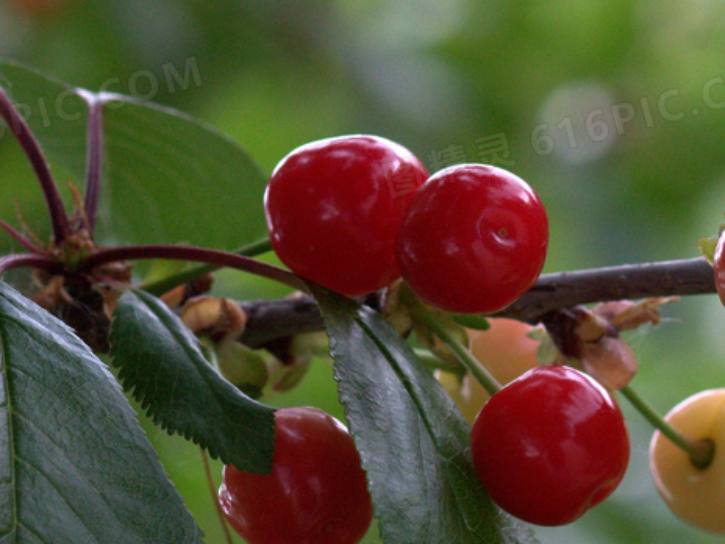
Ranking the point at (197, 189) and the red cherry at pixel (341, 210) by depth, the farther comes out as the point at (197, 189).
From the viewpoint of this photo, the point at (230, 221) is 11.7 inches away.
The point at (374, 230) lies at roughly 9.0 inches from the camera.
Looking through the camera, the point at (167, 368) is about 8.5 inches away.
